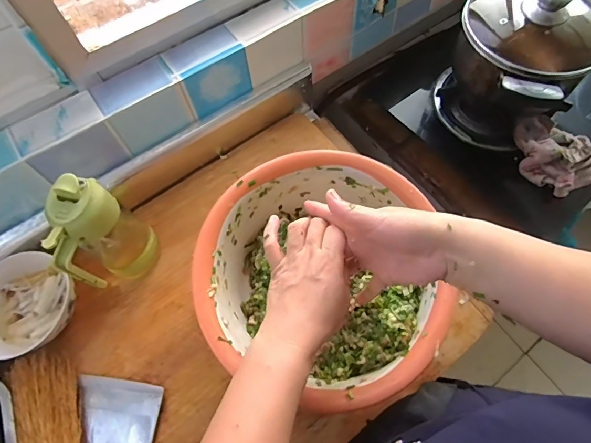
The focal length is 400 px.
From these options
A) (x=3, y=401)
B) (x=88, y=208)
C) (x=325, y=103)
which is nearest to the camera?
(x=88, y=208)

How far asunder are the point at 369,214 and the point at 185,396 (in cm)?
34.3

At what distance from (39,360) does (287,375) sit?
343 mm

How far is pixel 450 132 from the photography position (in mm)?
703

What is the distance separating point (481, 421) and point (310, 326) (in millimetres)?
143

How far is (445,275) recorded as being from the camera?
0.350m

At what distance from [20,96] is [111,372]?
35.6 centimetres

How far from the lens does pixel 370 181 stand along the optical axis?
0.512 metres

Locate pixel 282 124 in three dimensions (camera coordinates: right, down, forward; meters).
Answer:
(-0.021, -0.166, 0.664)

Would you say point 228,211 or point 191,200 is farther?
point 191,200

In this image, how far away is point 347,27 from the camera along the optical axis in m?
0.629

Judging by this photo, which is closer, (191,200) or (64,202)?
(64,202)

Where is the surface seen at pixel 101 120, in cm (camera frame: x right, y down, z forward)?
(-23.6, -12.4, 48.4)

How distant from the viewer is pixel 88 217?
1.411 ft

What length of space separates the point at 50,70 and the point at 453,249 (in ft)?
1.630

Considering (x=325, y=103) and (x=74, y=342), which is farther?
(x=325, y=103)

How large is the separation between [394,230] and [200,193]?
1.245ft

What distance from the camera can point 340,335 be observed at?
0.465 metres

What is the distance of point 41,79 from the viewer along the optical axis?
0.481 meters

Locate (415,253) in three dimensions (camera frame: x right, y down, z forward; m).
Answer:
(0.104, 0.027, 0.341)

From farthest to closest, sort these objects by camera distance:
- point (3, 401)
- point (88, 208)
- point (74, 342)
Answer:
point (74, 342), point (3, 401), point (88, 208)

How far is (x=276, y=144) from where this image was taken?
2.145ft

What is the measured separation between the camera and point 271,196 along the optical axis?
542 millimetres
